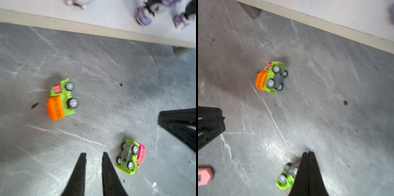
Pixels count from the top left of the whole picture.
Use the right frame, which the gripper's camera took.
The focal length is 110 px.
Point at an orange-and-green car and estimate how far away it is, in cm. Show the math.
Location: (271, 77)
Opposite edges: (267, 91), (276, 61)
Apparent span = √((276 − 267)² + (91 − 61)²) = 31 px
Real span ≈ 4.5 cm
Distance from the camera = focal length × real span ÷ apparent span = 110 × 4.5 ÷ 31 = 16.0 cm
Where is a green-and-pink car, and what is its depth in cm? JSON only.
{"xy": [285, 179], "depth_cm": 14.5}
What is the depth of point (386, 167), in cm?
14.9
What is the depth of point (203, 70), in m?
0.231
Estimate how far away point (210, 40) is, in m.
0.236
